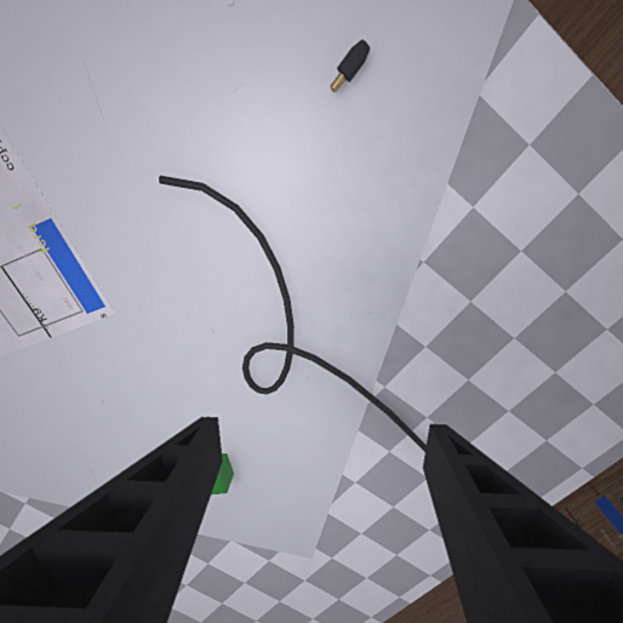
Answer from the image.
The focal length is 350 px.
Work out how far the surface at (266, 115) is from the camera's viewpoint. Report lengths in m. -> About 0.240 m
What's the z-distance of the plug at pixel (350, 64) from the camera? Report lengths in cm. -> About 21.7 cm
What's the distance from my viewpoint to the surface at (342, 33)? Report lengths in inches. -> About 8.7 in
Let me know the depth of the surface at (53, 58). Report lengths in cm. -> About 23.8 cm
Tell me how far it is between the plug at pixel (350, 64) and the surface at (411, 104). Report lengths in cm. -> About 4.7 cm
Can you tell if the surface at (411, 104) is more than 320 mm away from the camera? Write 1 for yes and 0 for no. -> 0
